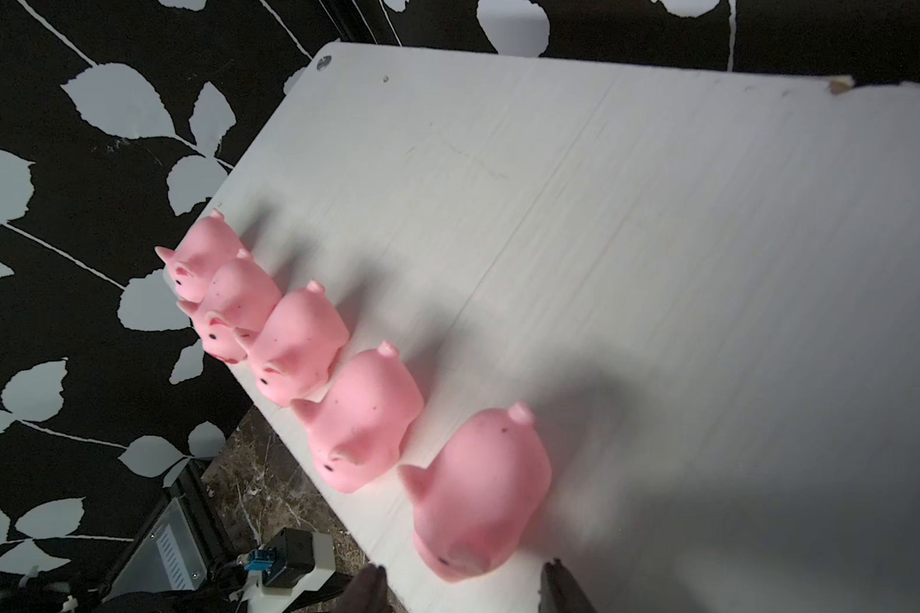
Facing the camera, which way do I nudge the pale-pink pig at column 210, row 246 so it gets nearer the pink pig at column 479, row 492, my right or left? -> Left
To centre the pale-pink pig at column 210, row 246, which direction would be productive to pan, right or left? -> Left
By the rule that equal-sized things look smaller with distance, which of two equal-sized objects at these positions would seem largest, the pale-pink pig at column 210, row 246 or the pink pig at column 479, row 492? -> The pink pig
